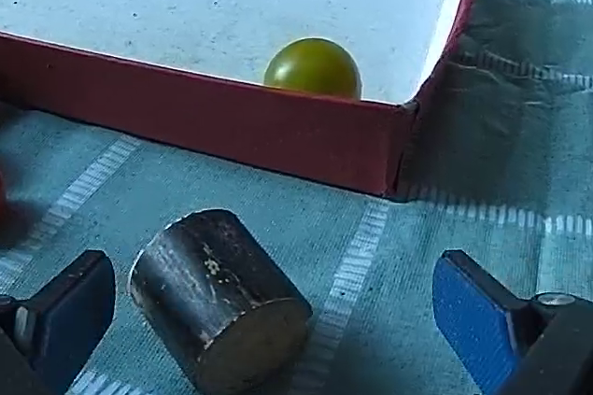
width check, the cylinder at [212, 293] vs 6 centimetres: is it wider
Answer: No
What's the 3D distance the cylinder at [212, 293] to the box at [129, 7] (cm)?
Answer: 21.5
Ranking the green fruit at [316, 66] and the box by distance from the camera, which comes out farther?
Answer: box
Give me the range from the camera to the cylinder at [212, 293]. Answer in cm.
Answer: 15.1
